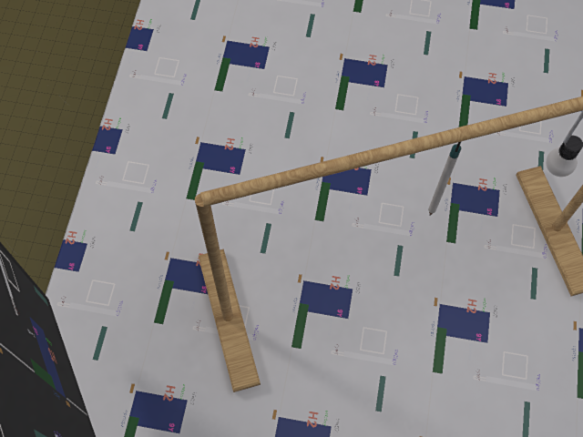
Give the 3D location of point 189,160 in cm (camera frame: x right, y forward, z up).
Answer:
(-12.4, 96.4, 7.0)

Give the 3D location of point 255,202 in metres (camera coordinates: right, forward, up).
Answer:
(-0.043, 0.941, 0.019)

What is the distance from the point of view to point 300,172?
0.605m

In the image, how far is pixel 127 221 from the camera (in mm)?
930

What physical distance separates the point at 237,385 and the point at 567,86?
56.3 centimetres

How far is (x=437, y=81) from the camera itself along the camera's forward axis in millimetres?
1013

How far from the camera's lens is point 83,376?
85.5cm

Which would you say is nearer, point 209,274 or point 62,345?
point 62,345

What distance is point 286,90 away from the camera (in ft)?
3.302

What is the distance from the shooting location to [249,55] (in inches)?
40.49

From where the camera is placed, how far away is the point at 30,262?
1.576 m

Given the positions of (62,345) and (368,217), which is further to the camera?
(368,217)

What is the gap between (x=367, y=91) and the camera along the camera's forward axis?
100.7 centimetres

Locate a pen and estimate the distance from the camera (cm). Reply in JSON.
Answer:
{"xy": [444, 178], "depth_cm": 69.7}

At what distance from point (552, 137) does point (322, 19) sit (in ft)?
1.092

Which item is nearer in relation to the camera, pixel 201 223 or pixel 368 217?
pixel 201 223

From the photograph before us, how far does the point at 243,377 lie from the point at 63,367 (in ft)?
0.648

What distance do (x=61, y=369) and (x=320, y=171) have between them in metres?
0.307
